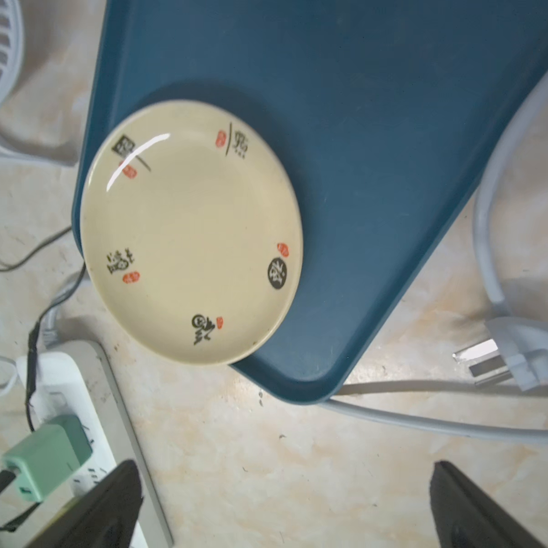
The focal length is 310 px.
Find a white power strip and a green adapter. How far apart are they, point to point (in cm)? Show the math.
White power strip: pixel (61, 374), depth ≈ 25.2 cm
Green adapter: pixel (48, 455), depth ≈ 23.7 cm
Gap in the image plane ≈ 5.4 cm
Depth gap = 25.2 - 23.7 = 1.5 cm
Total distance = sqrt(gap in the image plane^2 + depth gap^2) = sqrt(5.4^2 + 1.5^2) = 5.6 cm
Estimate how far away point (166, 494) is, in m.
0.30
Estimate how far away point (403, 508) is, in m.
0.22
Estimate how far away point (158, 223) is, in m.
0.20
